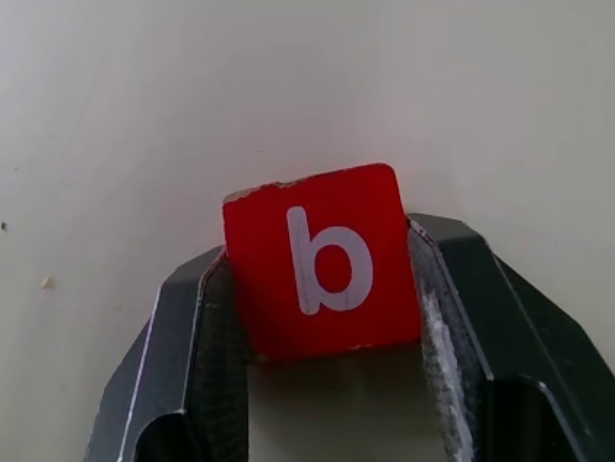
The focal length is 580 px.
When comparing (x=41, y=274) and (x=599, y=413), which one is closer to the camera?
(x=599, y=413)

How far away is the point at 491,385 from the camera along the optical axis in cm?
6.7

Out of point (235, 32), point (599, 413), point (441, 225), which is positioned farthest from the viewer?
point (235, 32)

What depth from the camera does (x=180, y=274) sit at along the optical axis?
0.093 metres

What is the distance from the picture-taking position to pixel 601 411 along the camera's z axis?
6.5cm

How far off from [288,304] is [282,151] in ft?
0.131

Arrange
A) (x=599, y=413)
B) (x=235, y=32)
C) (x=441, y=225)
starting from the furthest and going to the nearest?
1. (x=235, y=32)
2. (x=441, y=225)
3. (x=599, y=413)

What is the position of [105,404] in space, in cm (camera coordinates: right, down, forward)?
(-2.4, 2.1, 6.7)

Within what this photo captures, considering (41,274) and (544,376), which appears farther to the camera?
(41,274)

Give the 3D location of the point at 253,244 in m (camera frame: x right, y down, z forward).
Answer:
(-0.010, 0.002, 0.102)

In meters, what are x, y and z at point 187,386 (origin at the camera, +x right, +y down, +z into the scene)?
(-0.014, 0.018, 0.066)

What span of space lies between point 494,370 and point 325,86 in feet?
0.270

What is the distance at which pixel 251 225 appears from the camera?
0.335ft

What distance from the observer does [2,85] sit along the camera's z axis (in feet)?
0.454

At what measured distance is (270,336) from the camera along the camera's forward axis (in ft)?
0.326

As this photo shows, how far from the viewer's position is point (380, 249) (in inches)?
3.95

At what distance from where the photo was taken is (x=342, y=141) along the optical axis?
4.96 inches

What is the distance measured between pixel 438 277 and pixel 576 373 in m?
0.020

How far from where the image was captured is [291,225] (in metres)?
0.102

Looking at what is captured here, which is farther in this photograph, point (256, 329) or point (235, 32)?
point (235, 32)
